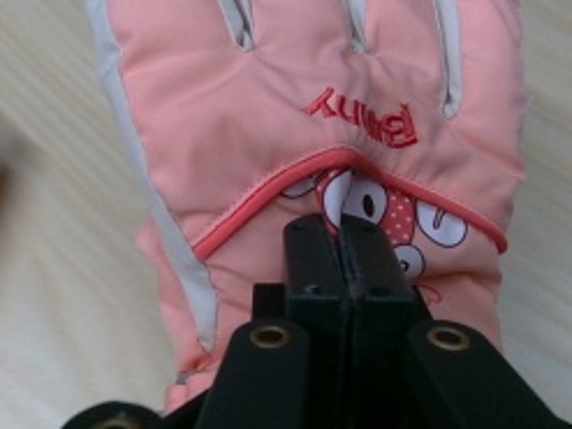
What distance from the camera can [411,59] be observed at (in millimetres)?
117

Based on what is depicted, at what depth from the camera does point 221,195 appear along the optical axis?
99mm

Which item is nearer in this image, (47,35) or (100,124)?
(100,124)

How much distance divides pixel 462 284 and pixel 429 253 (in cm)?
1.3

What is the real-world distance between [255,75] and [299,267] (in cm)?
4.0

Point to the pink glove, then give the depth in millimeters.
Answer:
[311,114], 98 millimeters

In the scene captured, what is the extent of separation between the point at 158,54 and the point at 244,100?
1.9 cm

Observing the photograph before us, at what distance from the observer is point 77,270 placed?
0.637 feet

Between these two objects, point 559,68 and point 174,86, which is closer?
point 174,86

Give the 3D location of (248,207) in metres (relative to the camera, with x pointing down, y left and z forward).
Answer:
(-0.001, 0.007, 0.098)

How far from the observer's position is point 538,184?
0.632ft

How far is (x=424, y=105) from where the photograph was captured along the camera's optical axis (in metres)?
0.11

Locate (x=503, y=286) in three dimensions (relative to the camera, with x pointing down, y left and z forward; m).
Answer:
(0.025, -0.076, 0.177)

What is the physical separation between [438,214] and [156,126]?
0.06 metres

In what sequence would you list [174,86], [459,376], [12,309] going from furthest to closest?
[12,309] → [174,86] → [459,376]

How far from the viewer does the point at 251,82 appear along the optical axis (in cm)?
9.8

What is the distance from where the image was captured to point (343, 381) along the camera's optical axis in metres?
0.08

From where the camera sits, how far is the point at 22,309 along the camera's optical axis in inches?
7.43
